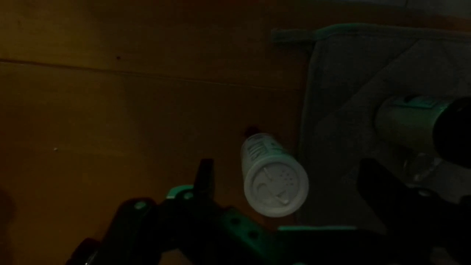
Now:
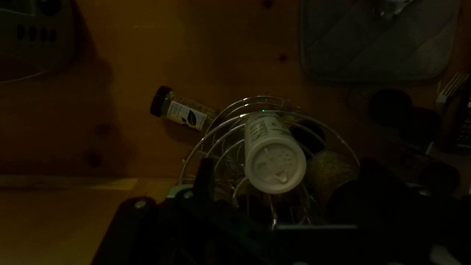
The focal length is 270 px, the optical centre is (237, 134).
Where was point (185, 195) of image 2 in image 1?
on the gripper
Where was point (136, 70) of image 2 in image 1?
[49, 205]
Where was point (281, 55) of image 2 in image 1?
hidden
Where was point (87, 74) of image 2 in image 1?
out of view
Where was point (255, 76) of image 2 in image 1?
hidden
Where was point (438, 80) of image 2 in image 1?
out of view
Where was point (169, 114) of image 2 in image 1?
out of view
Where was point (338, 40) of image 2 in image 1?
[348, 193]
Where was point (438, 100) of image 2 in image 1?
out of view
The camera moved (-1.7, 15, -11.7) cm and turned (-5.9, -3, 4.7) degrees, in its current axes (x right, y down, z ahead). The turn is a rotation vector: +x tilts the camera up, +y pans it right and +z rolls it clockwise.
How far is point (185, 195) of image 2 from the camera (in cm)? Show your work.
In image 1: it moves with the camera, so can't triangulate
Estimated depth ≈ 11.3 cm
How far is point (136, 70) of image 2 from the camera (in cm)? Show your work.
In image 1: (49, 205)
Lens distortion: small
Corrected for the turn = (49, 205) rotated by (5.9, 3, -4.7) degrees = (78, 188)
Parallax in y = 188 − 70 = 118 px
Pixels from centre = 188 − 134 = 54 px
Depth = (focal length × move down − pixels from centre × move ahead) / parallax = (270 × 15 − 54 × (-11.7)) / 118 = (4050 − (-631.8)) / 118 = 4681.8 / 118 = 39.7 cm
